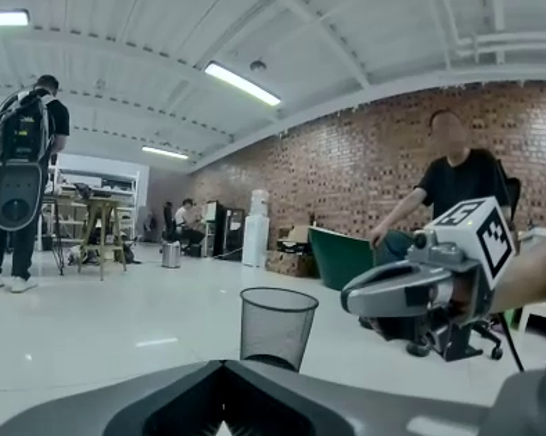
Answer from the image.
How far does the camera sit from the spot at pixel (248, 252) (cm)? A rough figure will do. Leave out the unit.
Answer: 338
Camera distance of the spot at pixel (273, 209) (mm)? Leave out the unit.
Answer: 3709
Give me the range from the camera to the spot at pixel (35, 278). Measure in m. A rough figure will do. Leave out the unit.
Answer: 0.97
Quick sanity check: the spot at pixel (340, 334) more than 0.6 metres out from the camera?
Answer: yes
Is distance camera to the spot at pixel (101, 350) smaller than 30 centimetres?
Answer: no
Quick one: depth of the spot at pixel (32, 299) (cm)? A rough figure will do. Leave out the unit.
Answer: 65
